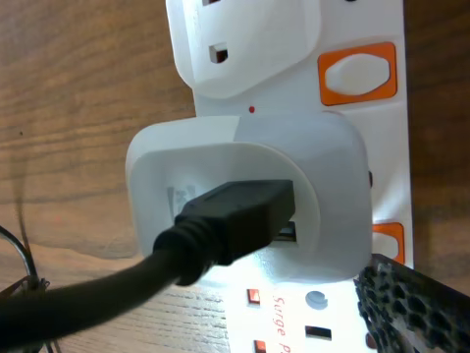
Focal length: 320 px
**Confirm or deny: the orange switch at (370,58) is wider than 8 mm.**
Yes

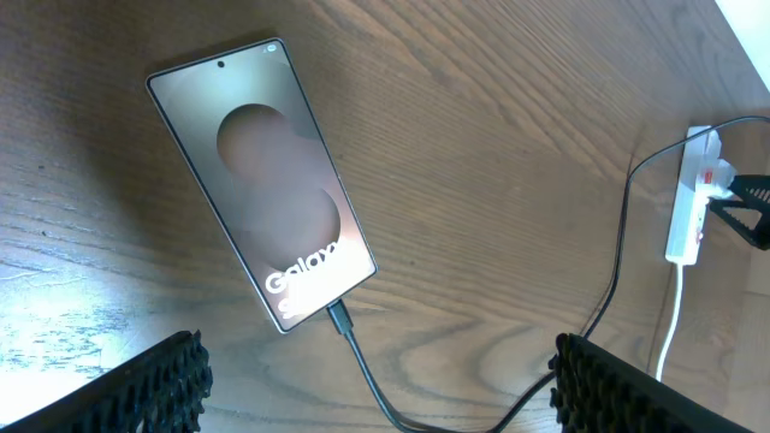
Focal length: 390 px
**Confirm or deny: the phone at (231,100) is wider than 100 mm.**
No

